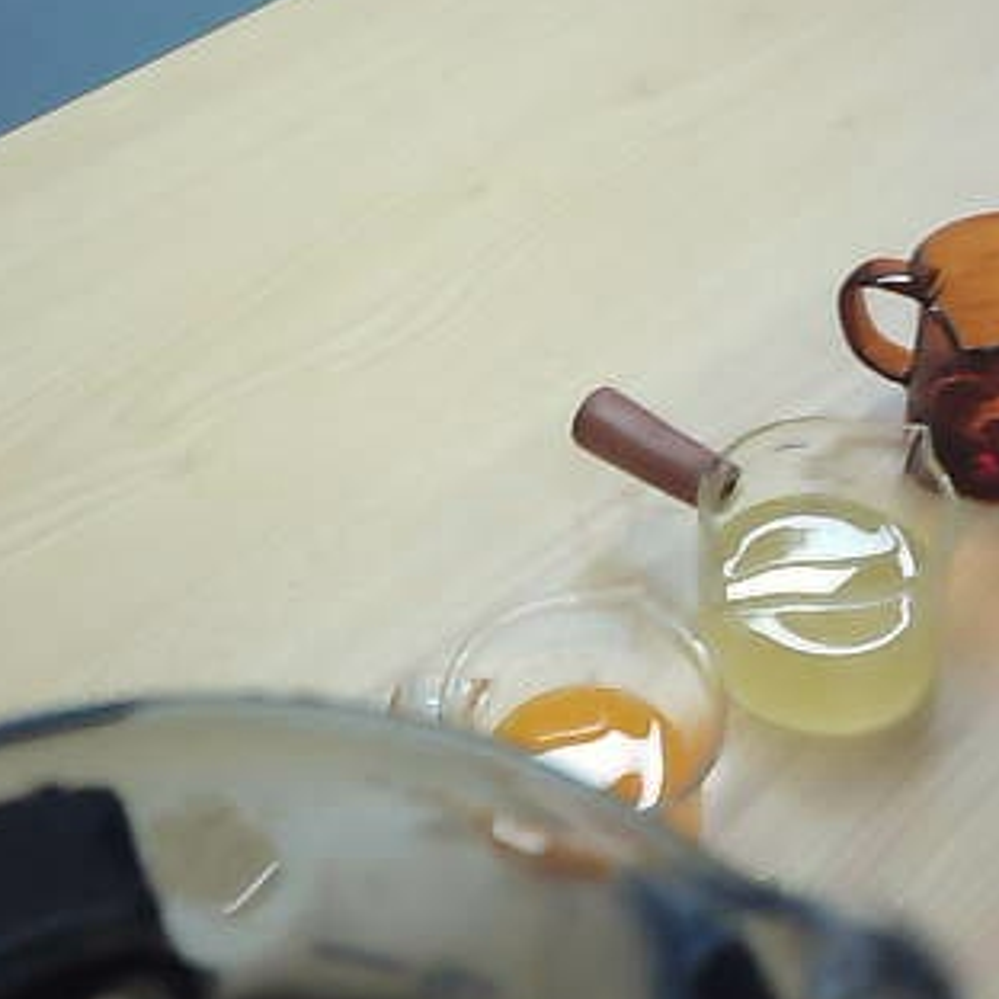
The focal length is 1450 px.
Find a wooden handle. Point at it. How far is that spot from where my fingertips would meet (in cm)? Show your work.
Where the fingertips would meet: pixel (275, 958), depth: about 9.5 cm
Wooden handle: pixel (648, 443), depth: about 38.1 cm
Ahead = object depth - fingertip depth = 38.1 - 9.5 = 28.6 cm
Right of the fingertips: about 7.0 cm
Down from the fingertips: about -2.0 cm
Total distance = sqrt(ahead^2 + right^2 + down^2) = sqrt(28.6^2 + 7.0^2 + (-2.0)^2) = 29.5 cm
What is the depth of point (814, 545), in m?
0.363
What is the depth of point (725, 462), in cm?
37.1
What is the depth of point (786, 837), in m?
0.342
